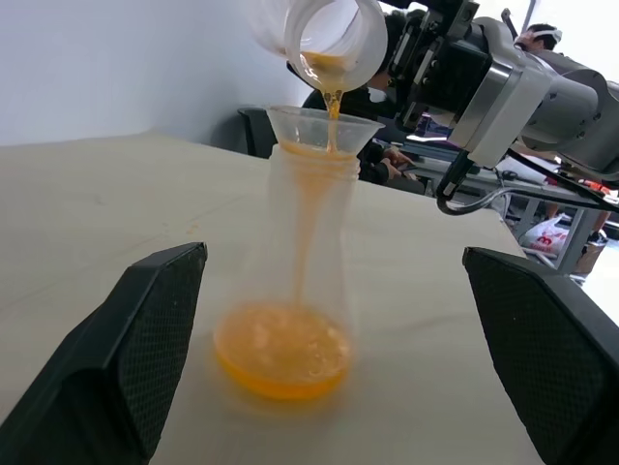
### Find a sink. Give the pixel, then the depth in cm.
I can't see the sink here.

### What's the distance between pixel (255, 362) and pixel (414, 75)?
Around 18cm

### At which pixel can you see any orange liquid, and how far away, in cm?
(280, 354), 23cm

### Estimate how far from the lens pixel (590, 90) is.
Around 23cm

